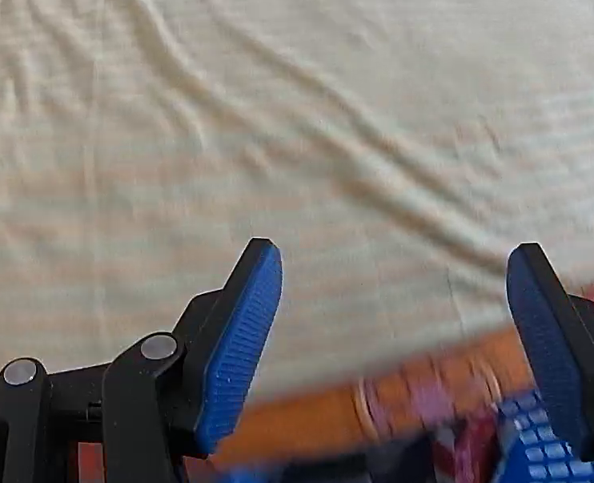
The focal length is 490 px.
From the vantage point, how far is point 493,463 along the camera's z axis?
367 millimetres

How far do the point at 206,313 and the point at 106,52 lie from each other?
0.525 ft

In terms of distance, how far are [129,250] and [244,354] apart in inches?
3.65

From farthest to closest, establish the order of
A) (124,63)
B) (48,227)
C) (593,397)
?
(124,63) > (48,227) > (593,397)

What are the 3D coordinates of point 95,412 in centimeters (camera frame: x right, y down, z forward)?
(-3.6, 3.1, 7.8)

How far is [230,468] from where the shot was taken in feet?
0.525

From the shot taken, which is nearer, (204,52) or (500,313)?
(500,313)

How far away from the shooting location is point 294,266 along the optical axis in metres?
0.181

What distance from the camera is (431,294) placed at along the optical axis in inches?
7.08

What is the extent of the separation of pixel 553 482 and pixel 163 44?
1.334 ft

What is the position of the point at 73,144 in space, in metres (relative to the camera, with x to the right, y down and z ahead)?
(-0.094, -0.035, 0.189)

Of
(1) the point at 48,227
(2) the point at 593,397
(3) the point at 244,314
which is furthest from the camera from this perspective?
(1) the point at 48,227

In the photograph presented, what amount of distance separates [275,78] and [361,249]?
0.271 ft

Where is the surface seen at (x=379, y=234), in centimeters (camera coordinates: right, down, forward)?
(3.1, -0.3, 18.6)

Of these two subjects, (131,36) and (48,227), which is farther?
(131,36)

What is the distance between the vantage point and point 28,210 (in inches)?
7.02

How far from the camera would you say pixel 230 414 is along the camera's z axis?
9.0 cm

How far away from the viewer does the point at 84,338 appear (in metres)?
0.166

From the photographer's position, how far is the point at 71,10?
8.42 inches

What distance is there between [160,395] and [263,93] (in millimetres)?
152

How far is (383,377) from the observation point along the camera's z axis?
6.72 inches

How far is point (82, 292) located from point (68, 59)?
0.109 m

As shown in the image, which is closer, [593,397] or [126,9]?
[593,397]
